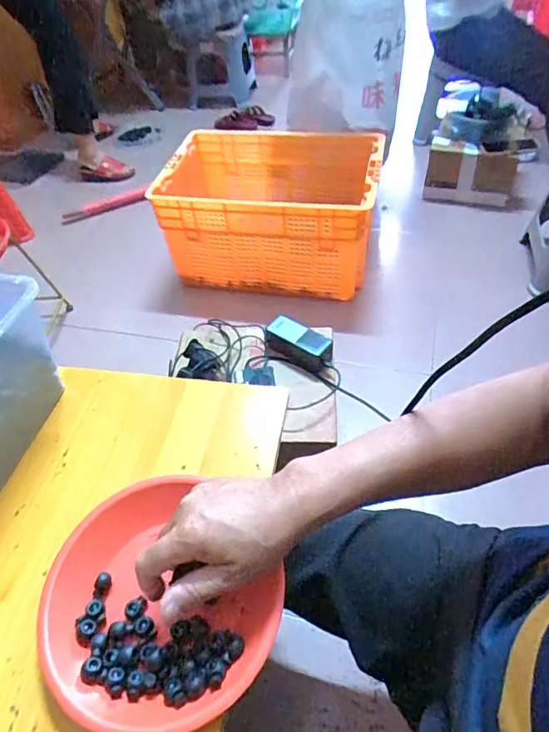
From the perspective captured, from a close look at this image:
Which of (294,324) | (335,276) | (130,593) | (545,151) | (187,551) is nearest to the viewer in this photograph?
(187,551)

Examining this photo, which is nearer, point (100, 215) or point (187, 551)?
point (187, 551)

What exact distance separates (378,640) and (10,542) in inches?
14.99

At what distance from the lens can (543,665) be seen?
0.311m

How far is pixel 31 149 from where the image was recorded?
7.030 ft

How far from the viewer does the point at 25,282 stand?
47.3cm

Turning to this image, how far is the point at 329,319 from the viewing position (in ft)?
4.781

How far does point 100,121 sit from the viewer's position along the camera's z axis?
2121 mm

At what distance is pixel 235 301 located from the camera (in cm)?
145.0

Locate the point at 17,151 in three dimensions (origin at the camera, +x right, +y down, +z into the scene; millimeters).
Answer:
(-1149, -956, 2127)

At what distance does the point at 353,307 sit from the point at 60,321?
0.866m

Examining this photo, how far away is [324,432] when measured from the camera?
812mm

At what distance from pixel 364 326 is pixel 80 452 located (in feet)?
3.760

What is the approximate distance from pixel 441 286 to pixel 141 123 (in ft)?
5.275

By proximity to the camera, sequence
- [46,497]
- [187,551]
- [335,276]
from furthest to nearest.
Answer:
[335,276], [46,497], [187,551]

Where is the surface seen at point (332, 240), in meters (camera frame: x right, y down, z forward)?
(0.142, -0.308, 1.172)

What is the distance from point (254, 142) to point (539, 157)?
1.128 meters

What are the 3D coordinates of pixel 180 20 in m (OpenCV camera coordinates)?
(-0.445, -1.645, 2.269)

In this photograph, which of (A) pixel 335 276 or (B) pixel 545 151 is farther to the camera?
(B) pixel 545 151

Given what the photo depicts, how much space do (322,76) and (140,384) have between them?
4.200ft

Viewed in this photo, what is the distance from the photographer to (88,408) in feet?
1.804

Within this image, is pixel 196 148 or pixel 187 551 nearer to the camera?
pixel 187 551

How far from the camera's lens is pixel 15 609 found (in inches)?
16.31
